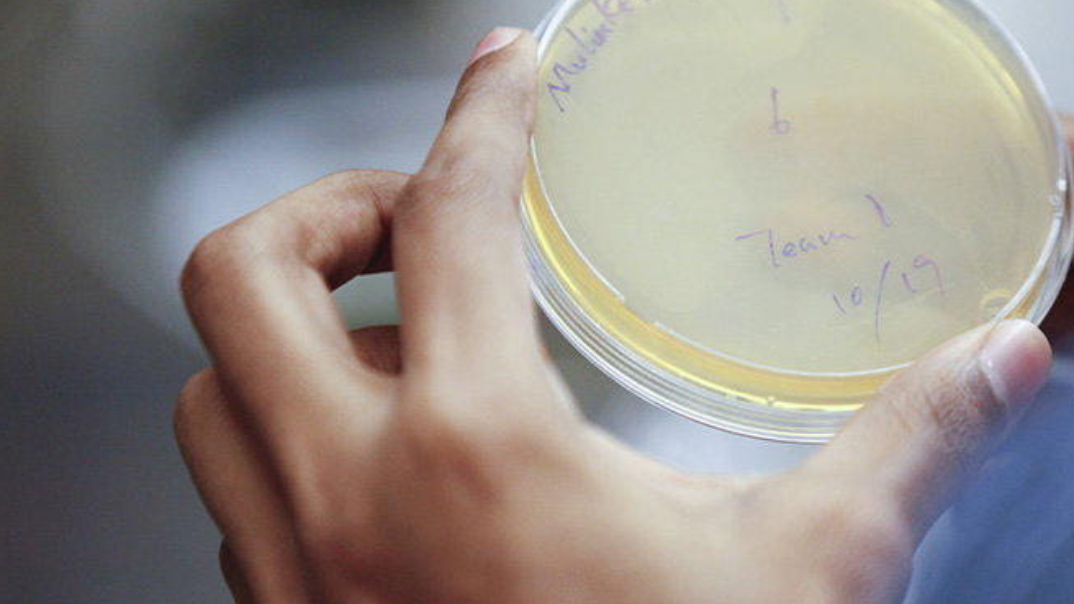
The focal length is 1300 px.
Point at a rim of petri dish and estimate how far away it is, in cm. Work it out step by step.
Position in the image: (732, 374)
Edge pixels: (595, 364), (992, 20)
Size in the image = sqrt((992 - 595)^2 + (364 - 20)^2) = 525 px
Physical size: about 8.5 cm
Distance = focal length * physical size / size in the image = 1300 * 8.5 / 525 = 21.0 cm
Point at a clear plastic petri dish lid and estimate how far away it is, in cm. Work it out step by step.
Position in the image: (783, 174)
Edge pixels: (532, 159), (1073, 189)
Size in the image = sqrt((1073 - 532)^2 + (189 - 159)^2) = 542 px
Physical size: about 9.1 cm
Distance = focal length * physical size / size in the image = 1300 * 9.1 / 542 = 21.8 cm
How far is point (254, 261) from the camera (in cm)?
18.4
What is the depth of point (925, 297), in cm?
21.7
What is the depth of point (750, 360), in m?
0.21
